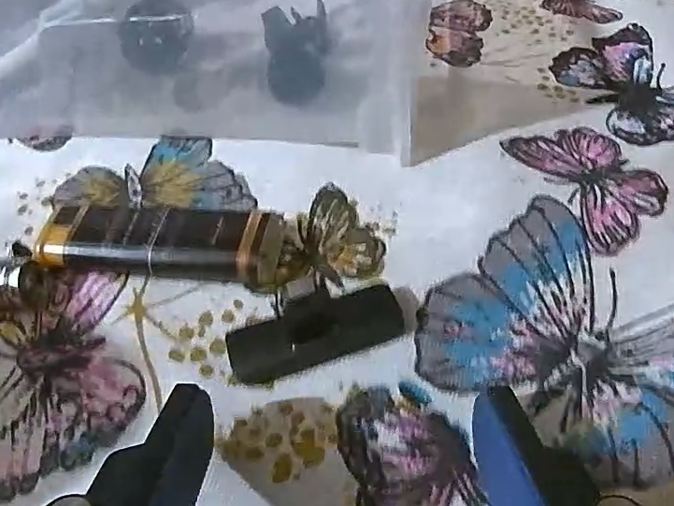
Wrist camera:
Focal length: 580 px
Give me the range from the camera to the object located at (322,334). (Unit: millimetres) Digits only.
144

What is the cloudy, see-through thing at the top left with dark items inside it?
A plastic bag

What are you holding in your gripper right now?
Nothing, the gripper is empty

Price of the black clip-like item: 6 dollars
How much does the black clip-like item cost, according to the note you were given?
It costs 6 dollars.

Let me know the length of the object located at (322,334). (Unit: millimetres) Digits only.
45

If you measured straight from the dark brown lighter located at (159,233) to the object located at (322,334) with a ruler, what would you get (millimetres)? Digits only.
57

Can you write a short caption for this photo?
A few dark objects lie on a white cloth patterned with colourful butterflies.

